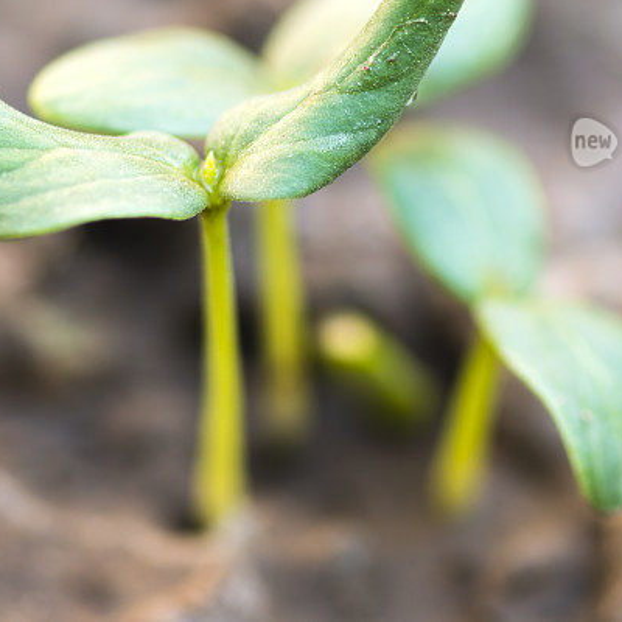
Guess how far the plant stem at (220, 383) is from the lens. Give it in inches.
around 6.2 in
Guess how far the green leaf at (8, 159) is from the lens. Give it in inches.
around 5.1 in
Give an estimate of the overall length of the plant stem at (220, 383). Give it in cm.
around 2.9 cm
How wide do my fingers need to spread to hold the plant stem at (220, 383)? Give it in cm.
around 0.3 cm
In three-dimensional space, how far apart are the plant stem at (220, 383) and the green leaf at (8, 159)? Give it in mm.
around 37 mm
